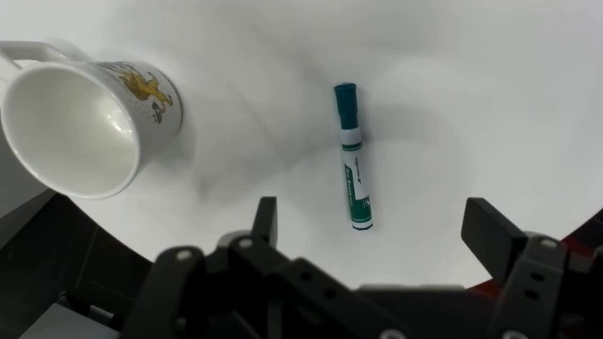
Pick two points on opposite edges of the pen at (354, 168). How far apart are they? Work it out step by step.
Physical size ≈ 13.5 cm
Edges: (344, 83), (362, 230)
Size in the image = √((362 - 344)² + (230 - 83)²) = 148 px
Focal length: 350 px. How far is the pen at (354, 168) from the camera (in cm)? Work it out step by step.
Depth = focal length · physical size / size in the image = 350 · 13.5 / 148 = 31.9 cm
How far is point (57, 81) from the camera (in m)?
0.219
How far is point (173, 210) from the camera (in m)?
0.352
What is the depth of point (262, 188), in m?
0.331
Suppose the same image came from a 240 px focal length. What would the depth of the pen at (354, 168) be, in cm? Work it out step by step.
Depth = focal length · physical size / size in the image = 240 · 13.5 / 148 = 21.9 cm
